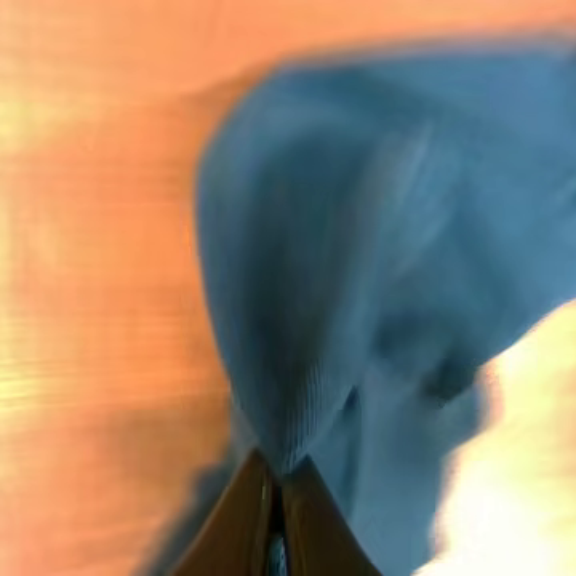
Question: lateral offset of the blue garment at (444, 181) from the gripper fingers? Answer in a sentence.
Answer: The side-to-side move that centers the gripper on the blue garment is 96 millimetres to the right.

Question: How much farther forward along the approach axis is the blue garment than the fingertips? Answer in a sentence.
Answer: For the fingertips to be even with the blue garment, the arm must advance 236 millimetres.

